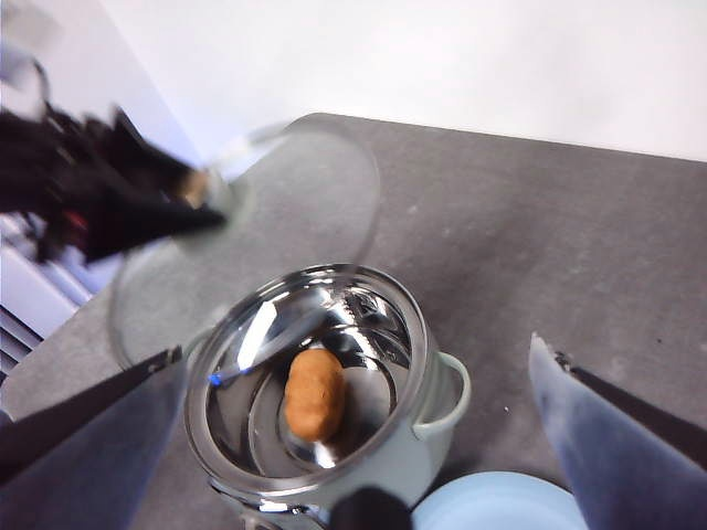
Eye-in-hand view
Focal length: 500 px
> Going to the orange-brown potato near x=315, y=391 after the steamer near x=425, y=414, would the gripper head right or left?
Left
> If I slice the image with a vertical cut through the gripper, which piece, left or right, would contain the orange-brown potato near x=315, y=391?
Left
